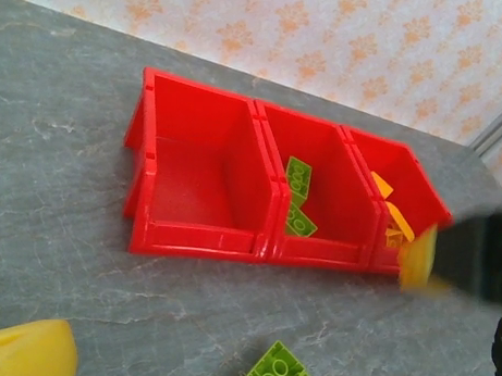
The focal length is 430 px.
- How far must the end effector move forward until its tips are level with the bright red plastic three-bin tray at pixel (209, 193)? (in cm) Return JSON.
- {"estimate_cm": 32.8}
- is the gripper right of the bright red plastic three-bin tray at pixel (209, 193)
Return JSON.
- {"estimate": true}
